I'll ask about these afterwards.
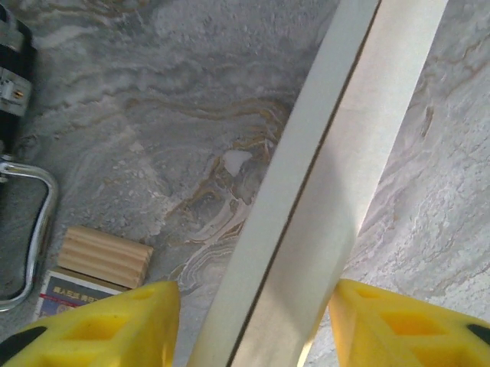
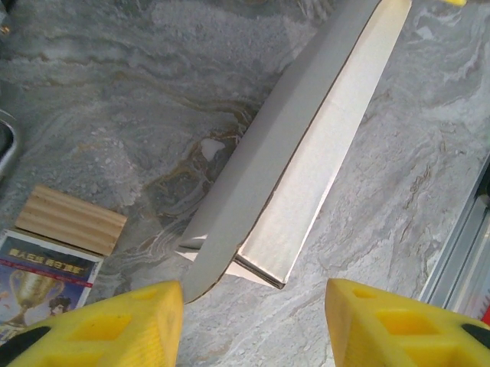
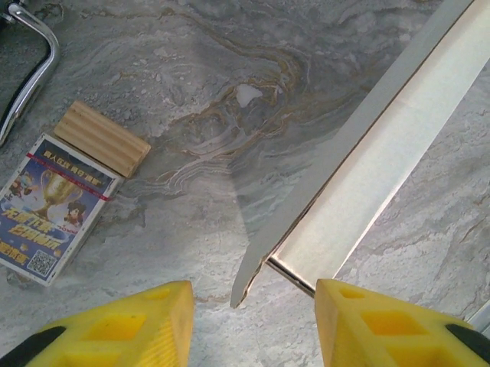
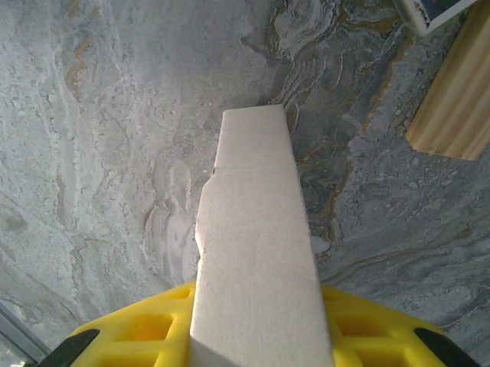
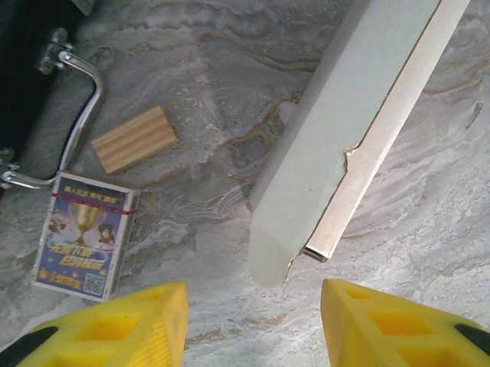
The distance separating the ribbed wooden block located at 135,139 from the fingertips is 0.175 m.
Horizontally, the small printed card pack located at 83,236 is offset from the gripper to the left.
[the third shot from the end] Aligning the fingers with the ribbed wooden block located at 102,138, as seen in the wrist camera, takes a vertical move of 0.009 m up.
